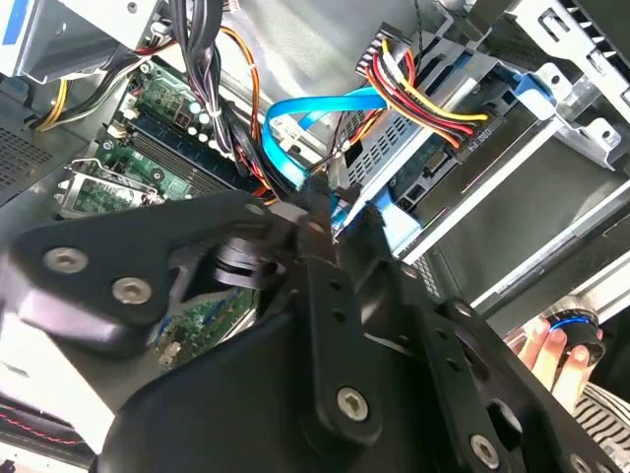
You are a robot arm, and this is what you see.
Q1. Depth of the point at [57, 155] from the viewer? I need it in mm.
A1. 290 millimetres

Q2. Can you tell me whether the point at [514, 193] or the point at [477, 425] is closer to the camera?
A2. the point at [477, 425]

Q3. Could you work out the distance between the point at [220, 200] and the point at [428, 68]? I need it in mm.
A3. 166 millimetres

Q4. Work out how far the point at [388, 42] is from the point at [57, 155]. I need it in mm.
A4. 256 millimetres

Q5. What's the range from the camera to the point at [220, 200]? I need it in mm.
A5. 105 millimetres

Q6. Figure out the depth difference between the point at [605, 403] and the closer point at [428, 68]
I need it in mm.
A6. 459 millimetres

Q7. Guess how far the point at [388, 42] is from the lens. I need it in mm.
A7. 166 millimetres

